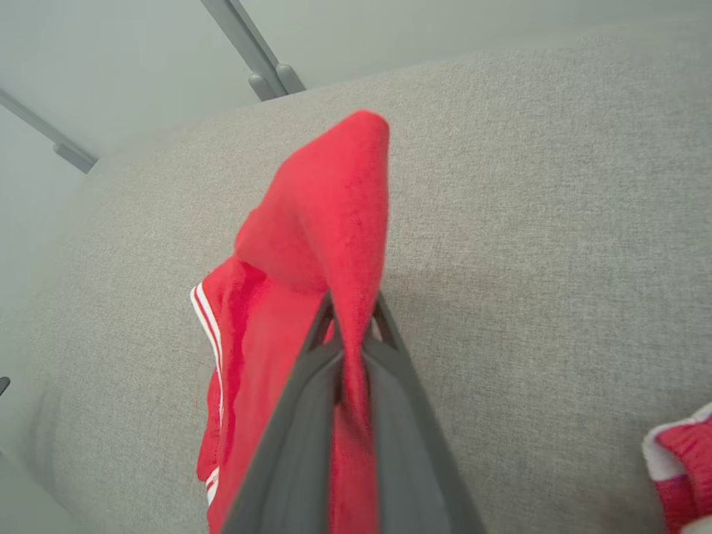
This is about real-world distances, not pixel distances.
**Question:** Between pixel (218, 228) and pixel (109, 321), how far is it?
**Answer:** Around 146 millimeters.

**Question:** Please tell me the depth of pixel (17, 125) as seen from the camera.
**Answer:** The camera is 1043 millimeters from pixel (17, 125).

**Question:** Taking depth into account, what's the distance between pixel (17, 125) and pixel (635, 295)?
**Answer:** Looks like 1526 millimeters.

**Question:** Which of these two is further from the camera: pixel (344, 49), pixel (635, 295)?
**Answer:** Farther: pixel (344, 49)

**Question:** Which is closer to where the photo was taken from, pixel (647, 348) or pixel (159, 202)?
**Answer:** Pixel (647, 348), by the look of it.

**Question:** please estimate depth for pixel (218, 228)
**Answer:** Pixel (218, 228) sits about 330 millimeters away.

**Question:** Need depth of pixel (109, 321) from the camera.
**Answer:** The camera is 345 millimeters from pixel (109, 321).

